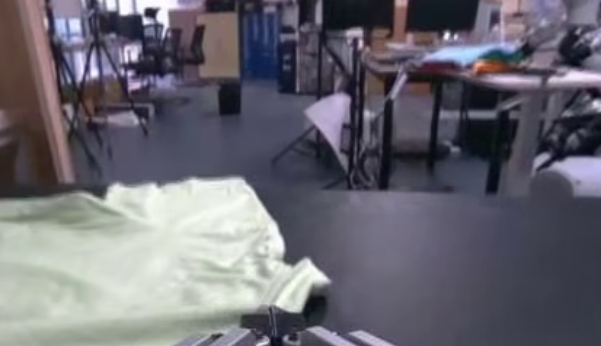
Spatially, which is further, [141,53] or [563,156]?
[141,53]

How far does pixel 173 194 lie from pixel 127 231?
101 mm

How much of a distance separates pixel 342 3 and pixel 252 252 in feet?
6.286

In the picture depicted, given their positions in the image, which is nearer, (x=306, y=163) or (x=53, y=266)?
(x=53, y=266)

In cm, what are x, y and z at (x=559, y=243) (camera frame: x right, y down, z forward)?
(22.2, 6.2, 43.6)

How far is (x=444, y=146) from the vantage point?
12.069 feet

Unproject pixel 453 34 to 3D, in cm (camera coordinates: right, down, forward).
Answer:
(113.4, -104.0, 383.9)

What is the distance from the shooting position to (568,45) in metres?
2.355

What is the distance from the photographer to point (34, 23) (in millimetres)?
1013

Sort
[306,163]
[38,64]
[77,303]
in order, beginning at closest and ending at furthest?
[77,303] → [38,64] → [306,163]

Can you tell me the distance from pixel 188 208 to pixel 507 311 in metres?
0.308

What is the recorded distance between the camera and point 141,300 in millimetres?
328

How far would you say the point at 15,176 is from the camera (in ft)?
3.837

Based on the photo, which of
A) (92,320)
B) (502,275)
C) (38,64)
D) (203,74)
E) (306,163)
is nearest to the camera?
(92,320)

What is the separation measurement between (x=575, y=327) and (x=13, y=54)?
1523 mm

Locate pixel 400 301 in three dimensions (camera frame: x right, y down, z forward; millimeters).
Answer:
(70, 92, 346)

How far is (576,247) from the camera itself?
430 mm

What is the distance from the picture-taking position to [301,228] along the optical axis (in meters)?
0.459

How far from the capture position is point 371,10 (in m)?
2.068

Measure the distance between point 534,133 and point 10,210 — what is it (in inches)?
57.86

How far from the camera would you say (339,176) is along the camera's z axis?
3.203 meters

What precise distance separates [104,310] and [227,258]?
114mm
